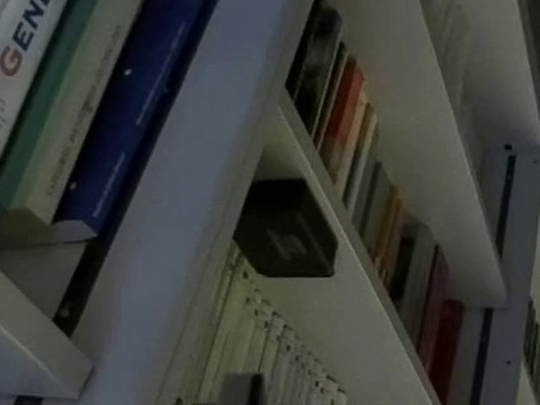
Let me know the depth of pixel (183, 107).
Roughly 0.656 metres from the viewpoint.
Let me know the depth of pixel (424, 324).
Roughly 1.453 metres from the viewpoint.
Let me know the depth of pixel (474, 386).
Roughly 1.541 metres from the viewpoint.
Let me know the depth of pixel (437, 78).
Roughly 1.232 metres from the viewpoint.
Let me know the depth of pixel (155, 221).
Roughly 0.588 metres from the viewpoint.
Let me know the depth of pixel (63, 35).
Roughly 0.609 metres from the viewpoint.
